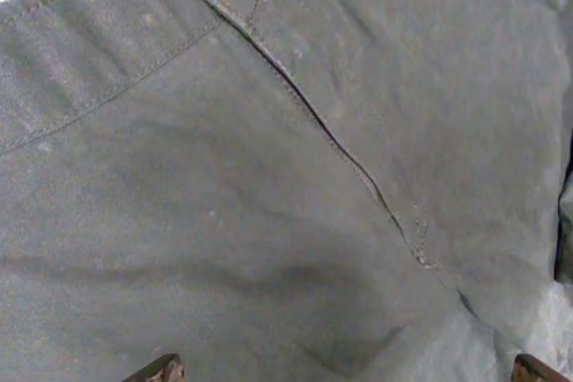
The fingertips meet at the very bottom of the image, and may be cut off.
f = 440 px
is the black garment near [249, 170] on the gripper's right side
No
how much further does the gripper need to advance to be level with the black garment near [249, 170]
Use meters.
0.118
